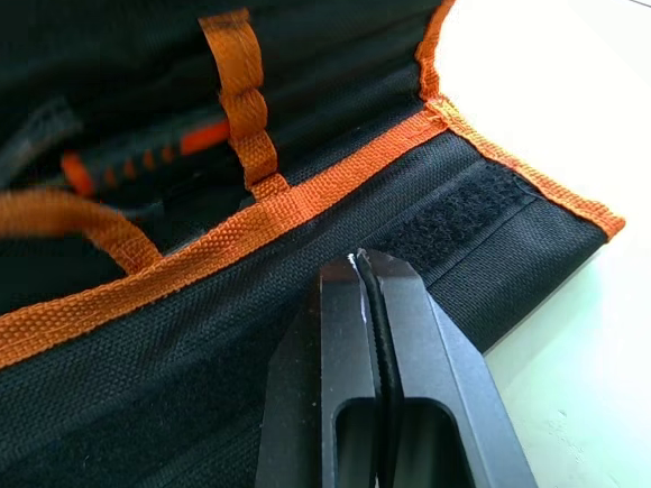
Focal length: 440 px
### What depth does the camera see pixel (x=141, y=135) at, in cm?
9.2

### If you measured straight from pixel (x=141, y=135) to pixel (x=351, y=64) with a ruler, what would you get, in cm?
5.6

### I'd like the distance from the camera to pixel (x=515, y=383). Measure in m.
0.102

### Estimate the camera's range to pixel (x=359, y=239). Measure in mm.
111

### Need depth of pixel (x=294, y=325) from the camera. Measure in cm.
7.5

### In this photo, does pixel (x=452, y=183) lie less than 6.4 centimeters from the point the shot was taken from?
No

